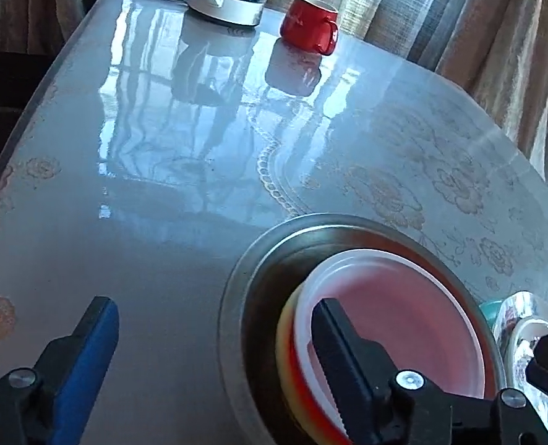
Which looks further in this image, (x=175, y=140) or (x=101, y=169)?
(x=175, y=140)

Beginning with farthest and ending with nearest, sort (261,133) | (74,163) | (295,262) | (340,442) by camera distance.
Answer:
(261,133) → (74,163) → (295,262) → (340,442)

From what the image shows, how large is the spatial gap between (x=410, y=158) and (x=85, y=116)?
374 mm

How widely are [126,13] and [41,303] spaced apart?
1.584 feet

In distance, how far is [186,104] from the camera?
349mm

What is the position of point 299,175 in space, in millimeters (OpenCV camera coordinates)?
(23, -41, 334)

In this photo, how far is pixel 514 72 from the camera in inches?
36.70

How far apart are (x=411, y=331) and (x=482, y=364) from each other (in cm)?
4.8

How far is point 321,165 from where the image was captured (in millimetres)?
361

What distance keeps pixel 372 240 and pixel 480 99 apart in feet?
3.72

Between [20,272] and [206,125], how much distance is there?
21.5 centimetres

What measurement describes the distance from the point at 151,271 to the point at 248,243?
0.07m

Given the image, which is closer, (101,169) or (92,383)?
(92,383)

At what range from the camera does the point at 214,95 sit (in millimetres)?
381

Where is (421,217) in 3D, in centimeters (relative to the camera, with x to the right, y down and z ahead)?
(15.1, -0.3, 36.7)

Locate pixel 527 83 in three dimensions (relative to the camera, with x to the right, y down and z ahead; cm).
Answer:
(83.7, -42.0, 96.2)

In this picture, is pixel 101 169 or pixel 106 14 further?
pixel 106 14

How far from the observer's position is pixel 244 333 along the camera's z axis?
149 millimetres

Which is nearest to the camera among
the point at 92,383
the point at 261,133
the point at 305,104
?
the point at 92,383

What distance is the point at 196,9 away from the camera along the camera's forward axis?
539mm

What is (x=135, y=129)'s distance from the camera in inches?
11.61

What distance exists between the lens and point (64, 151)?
0.25m

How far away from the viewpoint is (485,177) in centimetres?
53.2
